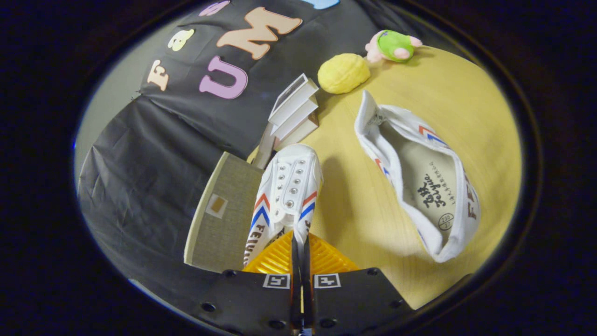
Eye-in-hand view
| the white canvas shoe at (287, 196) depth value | 14.4 centimeters |
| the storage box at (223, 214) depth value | 22.7 centimeters |
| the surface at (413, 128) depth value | 14.4 centimeters |
